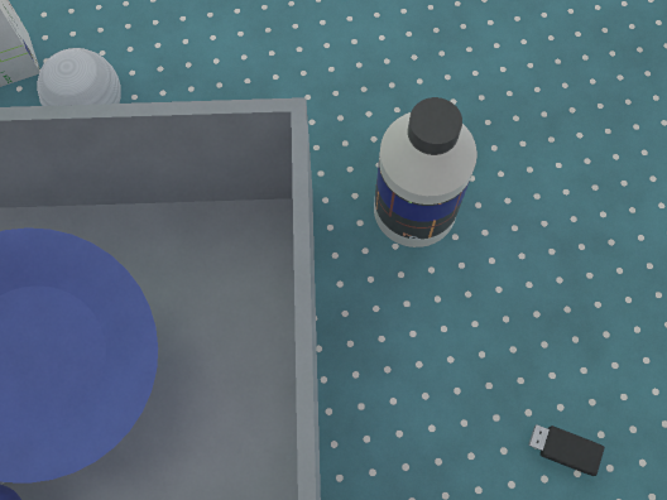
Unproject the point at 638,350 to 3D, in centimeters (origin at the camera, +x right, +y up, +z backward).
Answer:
(20.5, -6.7, -51.2)

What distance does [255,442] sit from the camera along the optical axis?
0.488m

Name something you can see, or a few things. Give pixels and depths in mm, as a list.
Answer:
- plate (25, 355): 440 mm
- ball (77, 80): 526 mm
- plug (567, 448): 481 mm

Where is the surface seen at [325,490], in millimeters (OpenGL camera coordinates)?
(-5, -153, -480)

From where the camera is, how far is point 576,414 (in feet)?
1.631

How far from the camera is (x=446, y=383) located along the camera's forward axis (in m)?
0.505

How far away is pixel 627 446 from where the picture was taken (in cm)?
49.0

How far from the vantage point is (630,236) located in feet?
1.778

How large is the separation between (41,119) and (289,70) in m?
0.212

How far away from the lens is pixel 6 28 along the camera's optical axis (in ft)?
1.766

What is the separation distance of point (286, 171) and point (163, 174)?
8.1cm

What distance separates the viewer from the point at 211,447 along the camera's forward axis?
1.599 feet

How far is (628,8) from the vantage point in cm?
61.1
